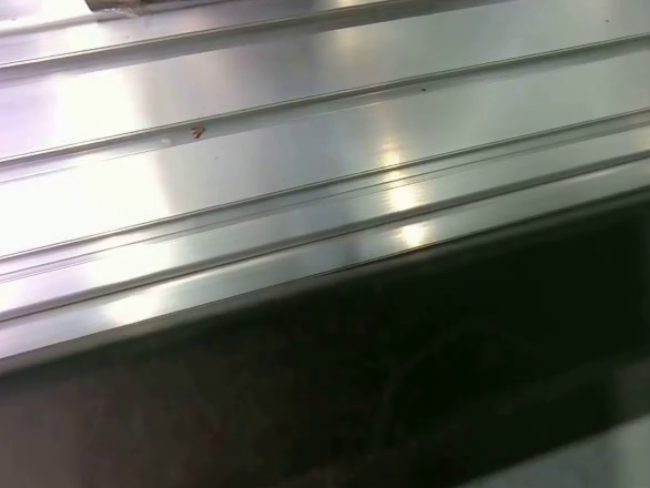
the ribbed metal table near x=307, y=123 to the point at x=100, y=158 straight line:
95 mm
the ribbed metal table near x=307, y=123 camera depth:
210 mm
the point at x=162, y=41 z-depth:
201 mm
camera depth of the point at x=229, y=221:
202 mm
the point at x=100, y=158 observed depth:
195 mm
